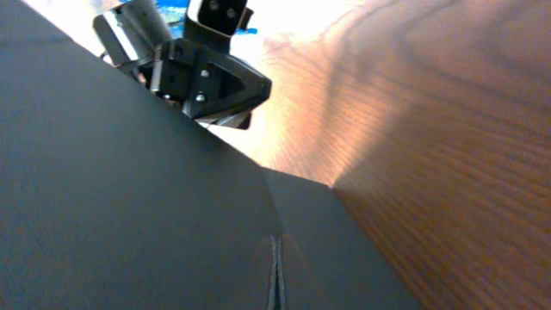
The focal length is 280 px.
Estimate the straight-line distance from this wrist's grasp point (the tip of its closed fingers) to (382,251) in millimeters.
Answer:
146

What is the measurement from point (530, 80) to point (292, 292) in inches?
6.70

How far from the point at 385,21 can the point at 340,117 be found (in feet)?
0.35

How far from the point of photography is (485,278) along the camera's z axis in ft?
0.46

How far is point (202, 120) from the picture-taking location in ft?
0.82

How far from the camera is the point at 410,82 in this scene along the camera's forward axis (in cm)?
22.7

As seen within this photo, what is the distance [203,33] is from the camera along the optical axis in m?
0.26

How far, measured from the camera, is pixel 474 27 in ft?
0.60

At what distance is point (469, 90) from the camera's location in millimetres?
176

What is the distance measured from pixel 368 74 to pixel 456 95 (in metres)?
0.12

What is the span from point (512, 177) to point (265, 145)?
44.3cm

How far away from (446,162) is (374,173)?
6.6cm

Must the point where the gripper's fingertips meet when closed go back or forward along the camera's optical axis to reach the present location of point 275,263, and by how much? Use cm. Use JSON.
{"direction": "back", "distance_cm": 2.0}

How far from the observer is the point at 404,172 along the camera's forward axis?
0.21 m

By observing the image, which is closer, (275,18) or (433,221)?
(433,221)

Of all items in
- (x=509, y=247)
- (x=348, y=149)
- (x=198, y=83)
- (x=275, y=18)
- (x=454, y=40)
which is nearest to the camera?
(x=509, y=247)

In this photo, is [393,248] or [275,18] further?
[275,18]

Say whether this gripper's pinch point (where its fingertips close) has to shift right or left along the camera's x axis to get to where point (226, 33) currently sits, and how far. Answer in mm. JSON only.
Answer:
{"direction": "left", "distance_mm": 44}

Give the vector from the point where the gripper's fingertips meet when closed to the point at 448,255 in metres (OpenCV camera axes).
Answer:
(0.103, 0.024, 0.067)

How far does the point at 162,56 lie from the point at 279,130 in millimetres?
291

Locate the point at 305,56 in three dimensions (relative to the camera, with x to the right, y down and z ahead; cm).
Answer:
(5.5, -16.8, 48.0)

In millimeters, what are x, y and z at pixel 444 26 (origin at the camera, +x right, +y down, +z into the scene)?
(129, -96, 208)

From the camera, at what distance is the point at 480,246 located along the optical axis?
147 mm

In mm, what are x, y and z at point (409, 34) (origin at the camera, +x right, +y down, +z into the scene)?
(120, -104, 243)

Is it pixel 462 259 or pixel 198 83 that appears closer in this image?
pixel 462 259

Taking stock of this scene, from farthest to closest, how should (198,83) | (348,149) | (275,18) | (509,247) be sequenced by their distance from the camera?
(275,18) → (348,149) → (198,83) → (509,247)

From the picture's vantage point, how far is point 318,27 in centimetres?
45.9
